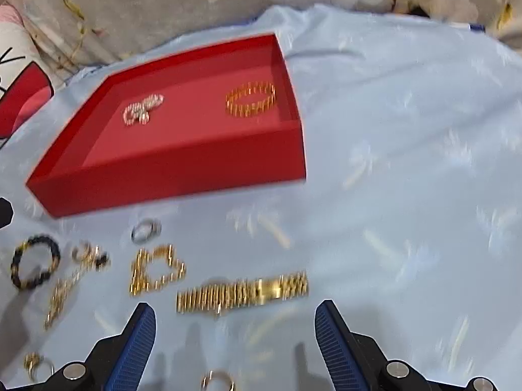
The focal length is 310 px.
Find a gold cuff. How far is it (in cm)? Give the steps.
Position in the image: (212, 298)
Edges: (176, 304), (307, 287)
Size in pixels = sqrt((307 - 176)^2 + (304 - 287)^2) = 132 px
True size ≈ 7.8 cm
Distance = focal length * true size / size in pixels = 310 * 7.8 / 132 = 18.3 cm
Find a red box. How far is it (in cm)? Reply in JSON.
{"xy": [192, 147], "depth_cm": 20.6}
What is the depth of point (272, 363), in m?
0.15
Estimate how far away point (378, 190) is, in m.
0.20
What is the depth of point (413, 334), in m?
0.14
